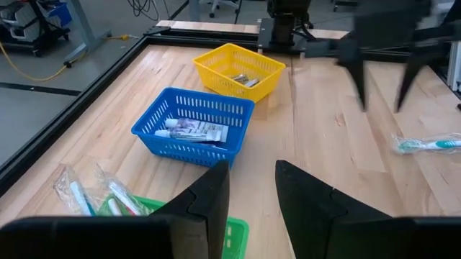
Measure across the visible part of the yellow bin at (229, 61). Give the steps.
Physical size ≈ 16.5 cm
Edges: (197, 57), (274, 87)
Apparent size = sqrt((274 - 197)^2 + (87 - 57)^2) = 83 px
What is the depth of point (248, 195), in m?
0.309
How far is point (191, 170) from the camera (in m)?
0.338
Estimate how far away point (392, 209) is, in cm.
29.5
